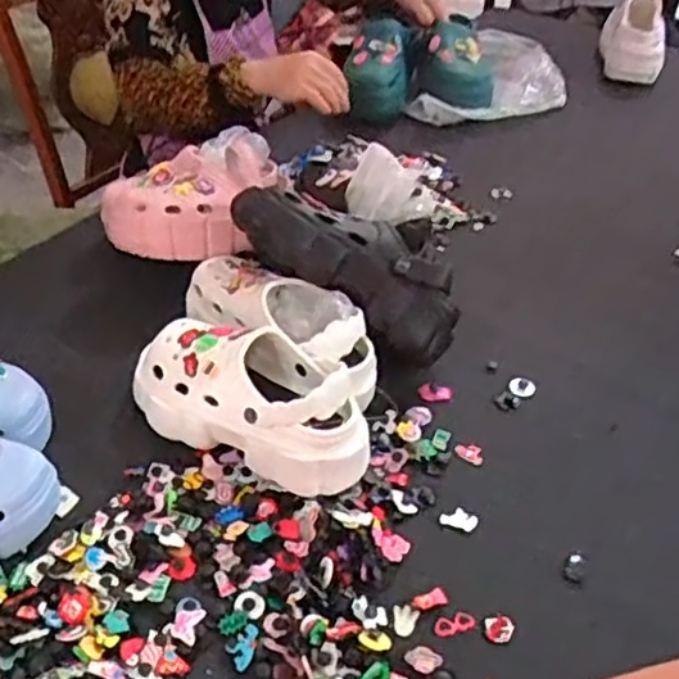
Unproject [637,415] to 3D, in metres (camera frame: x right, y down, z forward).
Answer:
(0.325, 0.085, 0.885)

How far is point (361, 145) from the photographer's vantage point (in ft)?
4.216

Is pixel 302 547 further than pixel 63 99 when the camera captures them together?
No

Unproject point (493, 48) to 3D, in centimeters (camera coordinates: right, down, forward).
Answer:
(28.5, -54.4, 154.9)

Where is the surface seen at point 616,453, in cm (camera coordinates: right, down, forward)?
(29.9, 12.6, 86.9)

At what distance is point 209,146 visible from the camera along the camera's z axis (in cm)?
101.6

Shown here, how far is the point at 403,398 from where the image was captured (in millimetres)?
856

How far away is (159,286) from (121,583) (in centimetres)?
40.8

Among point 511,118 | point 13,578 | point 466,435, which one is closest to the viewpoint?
point 13,578

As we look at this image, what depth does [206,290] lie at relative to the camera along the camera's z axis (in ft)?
2.873

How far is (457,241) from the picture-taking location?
110.6 centimetres

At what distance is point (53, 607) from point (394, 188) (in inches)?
23.91

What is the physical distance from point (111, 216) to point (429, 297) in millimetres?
409

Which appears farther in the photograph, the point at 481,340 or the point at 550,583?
the point at 481,340

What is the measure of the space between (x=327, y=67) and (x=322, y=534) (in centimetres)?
72.5

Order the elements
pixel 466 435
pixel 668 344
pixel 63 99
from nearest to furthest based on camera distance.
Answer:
pixel 466 435
pixel 668 344
pixel 63 99

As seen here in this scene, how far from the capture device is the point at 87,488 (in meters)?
0.725

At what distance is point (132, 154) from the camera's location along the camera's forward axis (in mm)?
1559

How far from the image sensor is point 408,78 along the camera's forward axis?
4.606 ft

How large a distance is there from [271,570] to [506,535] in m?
0.228

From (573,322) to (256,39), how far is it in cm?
83.1

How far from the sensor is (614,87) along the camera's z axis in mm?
1521

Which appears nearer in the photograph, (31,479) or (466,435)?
(31,479)
